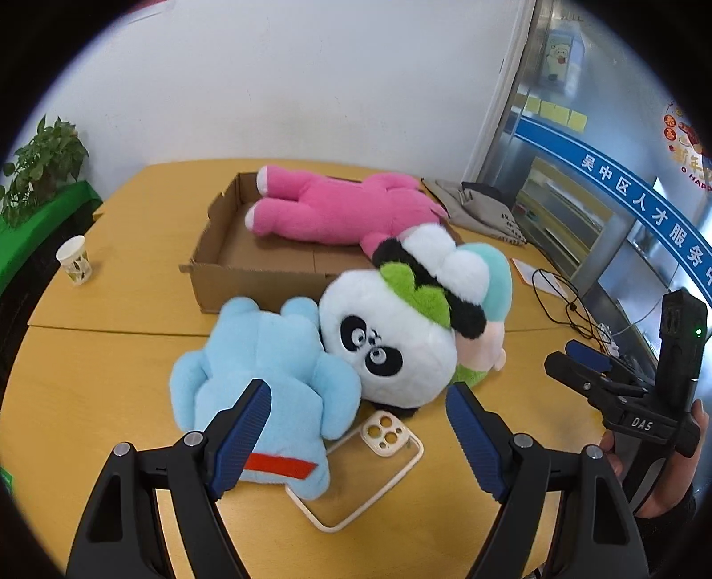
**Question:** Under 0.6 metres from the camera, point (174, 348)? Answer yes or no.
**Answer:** Yes.

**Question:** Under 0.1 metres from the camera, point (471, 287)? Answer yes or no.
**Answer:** No.

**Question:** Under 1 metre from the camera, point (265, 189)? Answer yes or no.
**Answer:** Yes.

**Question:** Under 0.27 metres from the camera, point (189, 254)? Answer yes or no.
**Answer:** No.

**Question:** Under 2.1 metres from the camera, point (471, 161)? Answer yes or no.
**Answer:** Yes.

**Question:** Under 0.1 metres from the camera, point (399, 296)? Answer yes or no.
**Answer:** No.

